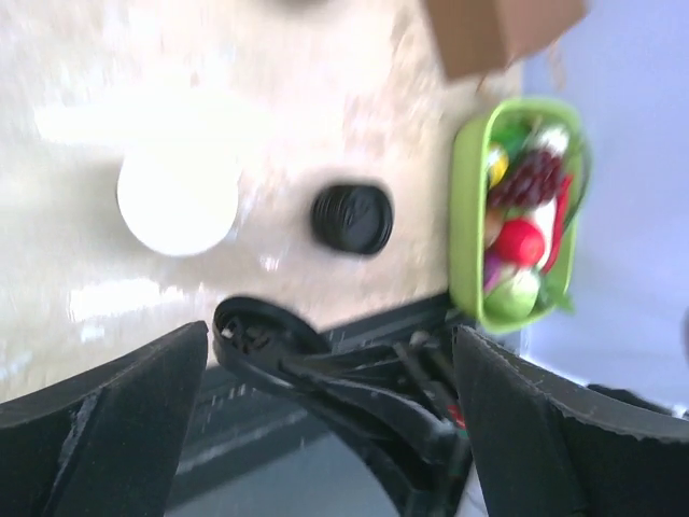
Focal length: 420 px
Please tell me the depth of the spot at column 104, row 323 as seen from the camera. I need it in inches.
15.7in

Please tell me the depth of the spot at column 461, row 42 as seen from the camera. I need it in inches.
22.2in

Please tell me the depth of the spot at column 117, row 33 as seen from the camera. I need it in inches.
14.6in

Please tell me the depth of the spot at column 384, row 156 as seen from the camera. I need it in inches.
22.7in

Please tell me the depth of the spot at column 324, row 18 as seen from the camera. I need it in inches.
19.3in

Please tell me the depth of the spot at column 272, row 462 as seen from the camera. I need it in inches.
21.0in

